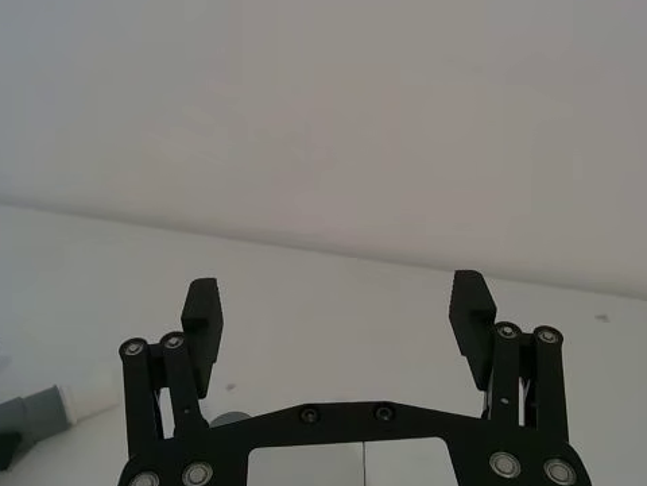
quick check: point (291, 254) or point (440, 332) closer to cam? Reply in plain English.
Point (440, 332) is in front.
Checking: how far is point (243, 3) from point (379, 272)? (Unit: centimeters) Round it. Reply in plain English.
About 25 cm apart.
how far point (403, 262) from point (291, 254)
(Unit: centimeters) Round it. Reply in plain English.
I'd say 10 cm.
What's the 3D distance point (322, 24) to point (440, 332)? (Unit: centimeters) Round it. Reply in plain English.
Estimated: 26 cm.
Tell me the distance from the viewpoint to point (233, 92). (Unit: centimeters) Round it. Reply in plain English.
It's about 46 cm away.
